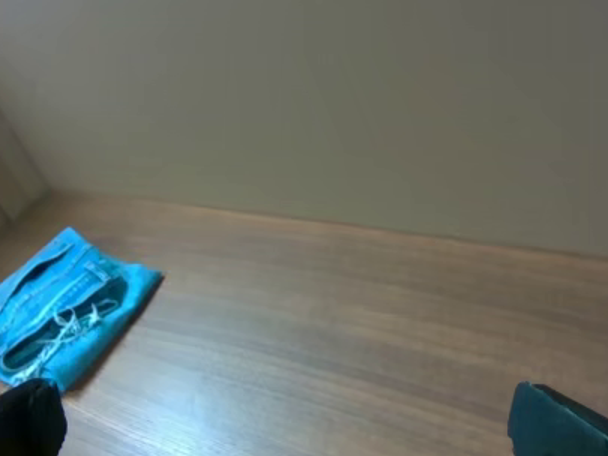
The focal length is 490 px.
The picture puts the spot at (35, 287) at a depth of sixty-seven centimetres.
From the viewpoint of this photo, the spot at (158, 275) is seventy-two centimetres away.
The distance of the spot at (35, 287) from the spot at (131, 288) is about thirteen centimetres.
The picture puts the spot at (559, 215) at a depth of fifty-five centimetres.
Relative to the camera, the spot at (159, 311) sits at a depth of sixty-seven centimetres.
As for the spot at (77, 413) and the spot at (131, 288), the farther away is the spot at (131, 288).
